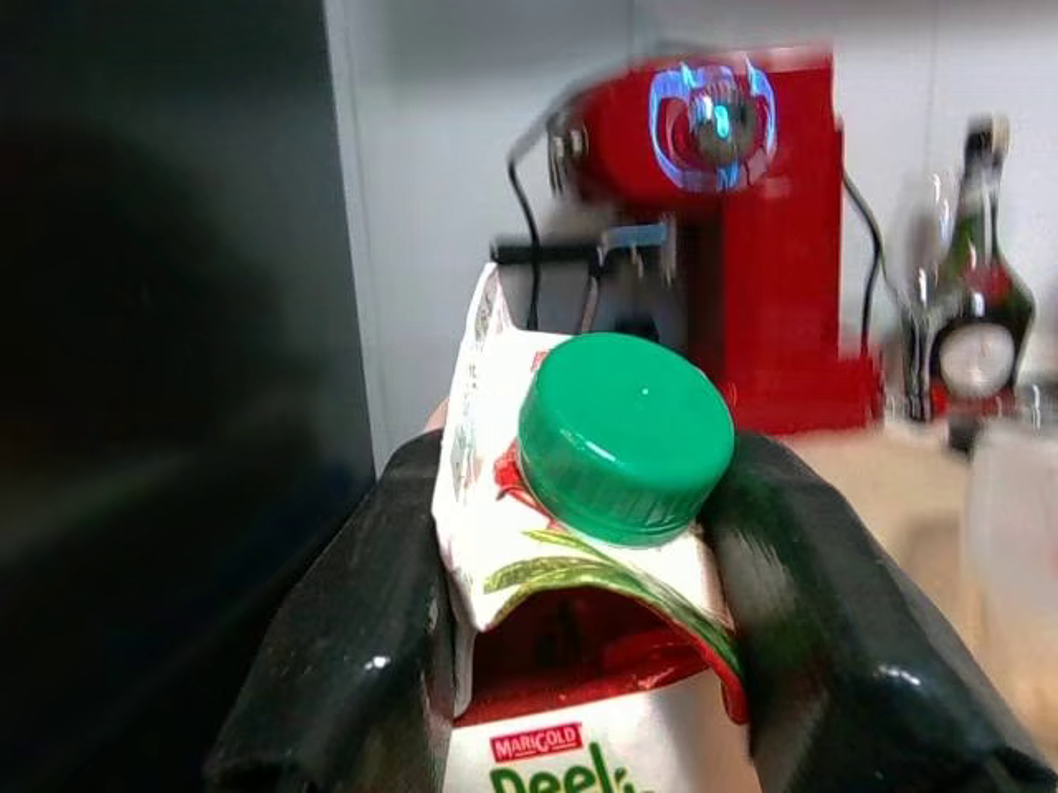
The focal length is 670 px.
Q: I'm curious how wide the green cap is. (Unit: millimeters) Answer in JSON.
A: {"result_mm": 24}
